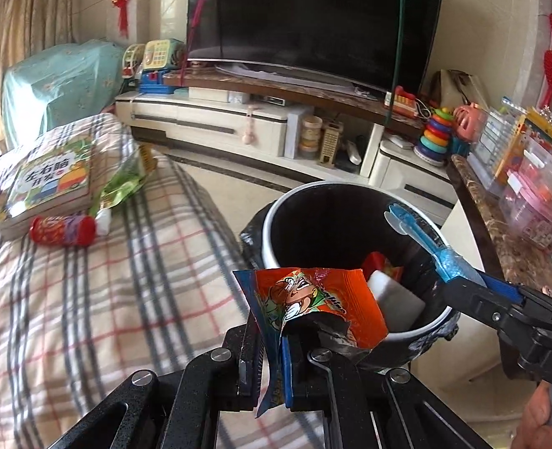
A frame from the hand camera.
Operator: Can you tell how far the trash bin near (x=348, y=200) is from the camera in millimetres?
Robot: 314mm
Operator: Which is farther out, the surface at (x=453, y=124) or the plaid bed near (x=73, y=300)?
Robot: the surface at (x=453, y=124)
Operator: Are the camera and the orange snack wrapper separated by more than 60mm? (yes/no)
Robot: yes
